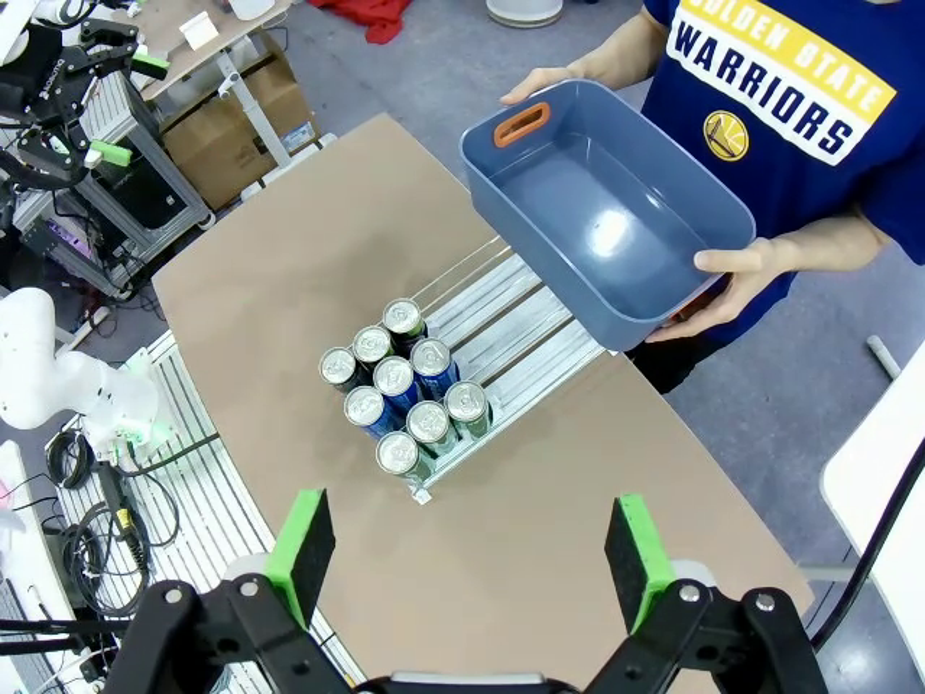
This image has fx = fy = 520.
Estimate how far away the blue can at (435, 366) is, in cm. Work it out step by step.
True size ≈ 4.7 cm
Edge pixels: (419, 377), (451, 357)
Size in pixels = sqrt((451 - 419)^2 + (377 - 357)^2) = 38 px
Distance = focal length * true size / size in pixels = 520 * 4.7 / 38 = 64.3 cm
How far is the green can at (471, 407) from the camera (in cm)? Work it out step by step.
True size ≈ 4.9 cm
Edge pixels: (451, 418), (487, 400)
Size in pixels = sqrt((487 - 451)^2 + (418 - 400)^2) = 40 px
Distance = focal length * true size / size in pixels = 520 * 4.9 / 40 = 63.7 cm
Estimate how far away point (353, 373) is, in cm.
67.5
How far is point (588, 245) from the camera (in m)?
0.568
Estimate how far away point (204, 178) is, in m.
1.902
